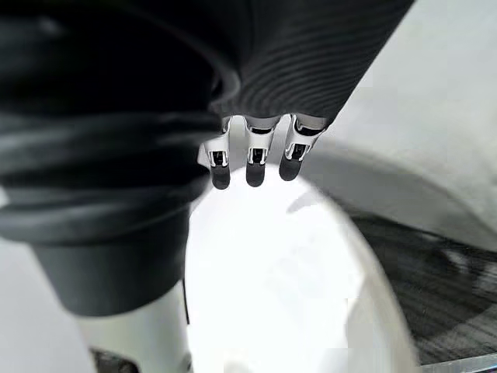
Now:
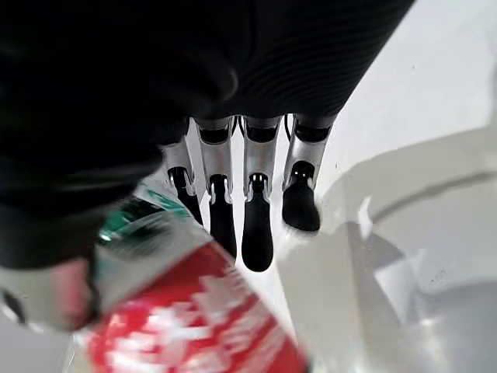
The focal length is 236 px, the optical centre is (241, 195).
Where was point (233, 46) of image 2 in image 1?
on the gripper
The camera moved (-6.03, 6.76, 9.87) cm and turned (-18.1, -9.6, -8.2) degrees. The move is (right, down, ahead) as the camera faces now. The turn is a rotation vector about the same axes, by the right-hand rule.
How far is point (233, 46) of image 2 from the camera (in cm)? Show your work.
Same point in image 1: it moves with the camera, so can't triangulate
Depth by eye ≈ 4.7 cm
